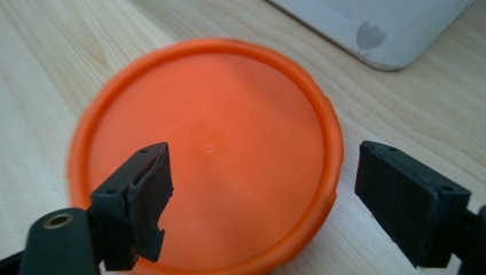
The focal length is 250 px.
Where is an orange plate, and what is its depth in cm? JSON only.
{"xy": [214, 95], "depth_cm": 16.5}
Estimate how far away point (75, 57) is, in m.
0.195
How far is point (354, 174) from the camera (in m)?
0.148
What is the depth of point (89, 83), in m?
0.183
